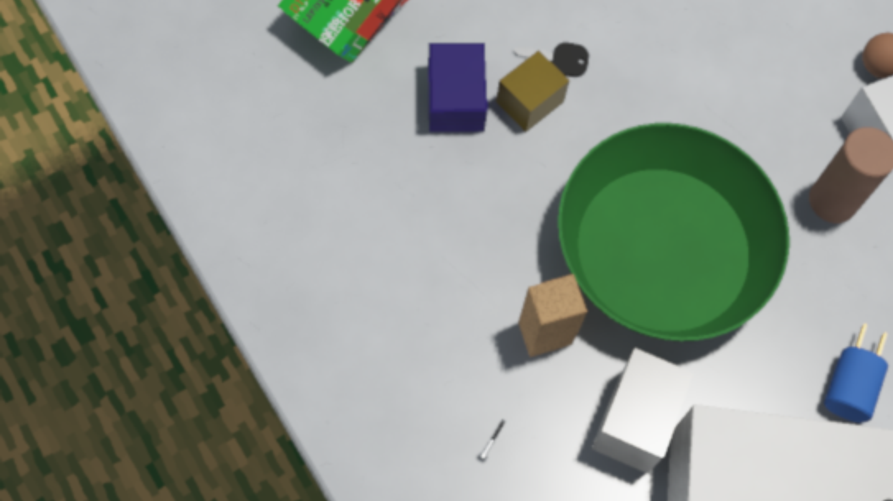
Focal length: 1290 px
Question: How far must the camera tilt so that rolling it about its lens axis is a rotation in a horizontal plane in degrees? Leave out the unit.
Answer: 21

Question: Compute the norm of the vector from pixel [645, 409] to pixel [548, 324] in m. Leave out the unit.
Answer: 0.071

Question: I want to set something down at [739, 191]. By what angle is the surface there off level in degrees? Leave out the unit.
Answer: 64

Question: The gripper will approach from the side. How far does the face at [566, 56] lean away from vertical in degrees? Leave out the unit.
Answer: 90

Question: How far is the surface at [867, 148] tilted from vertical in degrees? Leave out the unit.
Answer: 90

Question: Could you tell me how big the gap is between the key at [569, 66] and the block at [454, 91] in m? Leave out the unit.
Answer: 0.023

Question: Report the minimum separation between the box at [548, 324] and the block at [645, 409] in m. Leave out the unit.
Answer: 0.033

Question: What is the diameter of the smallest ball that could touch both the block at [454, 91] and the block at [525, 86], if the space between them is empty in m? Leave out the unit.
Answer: 0.008

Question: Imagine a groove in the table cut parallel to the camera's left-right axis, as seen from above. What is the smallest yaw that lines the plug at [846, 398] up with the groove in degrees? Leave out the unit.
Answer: 65

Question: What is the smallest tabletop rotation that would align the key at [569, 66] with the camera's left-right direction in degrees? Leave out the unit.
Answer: 9

